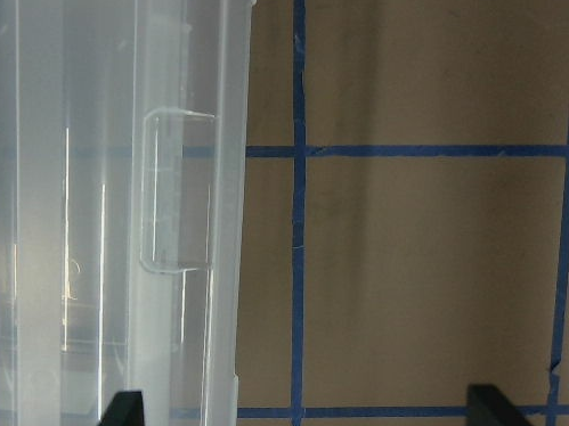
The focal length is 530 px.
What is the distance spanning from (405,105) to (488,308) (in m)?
0.197

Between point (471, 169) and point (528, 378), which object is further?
point (528, 378)

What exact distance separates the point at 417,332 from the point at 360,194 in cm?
13.7

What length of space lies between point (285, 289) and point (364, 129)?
15.7 cm

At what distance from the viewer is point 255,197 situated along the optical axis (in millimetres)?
461

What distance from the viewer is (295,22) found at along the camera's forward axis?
1.449 ft

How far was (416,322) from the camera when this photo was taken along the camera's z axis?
485 millimetres

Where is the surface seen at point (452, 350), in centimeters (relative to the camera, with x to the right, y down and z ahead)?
(15.2, 12.5, 49.0)

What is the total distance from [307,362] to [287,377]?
2.3 cm

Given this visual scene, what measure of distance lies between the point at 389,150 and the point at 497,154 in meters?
0.094

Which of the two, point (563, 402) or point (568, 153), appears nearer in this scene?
point (568, 153)

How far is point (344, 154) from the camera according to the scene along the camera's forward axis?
46.0 cm

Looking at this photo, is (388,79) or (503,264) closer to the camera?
(388,79)

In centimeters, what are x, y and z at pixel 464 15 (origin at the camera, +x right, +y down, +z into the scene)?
(15.0, -16.5, 44.8)

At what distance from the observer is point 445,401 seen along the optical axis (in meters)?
0.497

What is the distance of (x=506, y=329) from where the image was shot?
49.0cm

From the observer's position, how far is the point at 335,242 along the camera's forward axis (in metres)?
0.470

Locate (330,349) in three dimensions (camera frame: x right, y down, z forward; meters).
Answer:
(0.041, 0.124, 0.484)

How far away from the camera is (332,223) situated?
46.8 cm

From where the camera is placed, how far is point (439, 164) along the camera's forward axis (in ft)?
1.527

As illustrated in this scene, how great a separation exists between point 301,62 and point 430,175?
5.84 inches
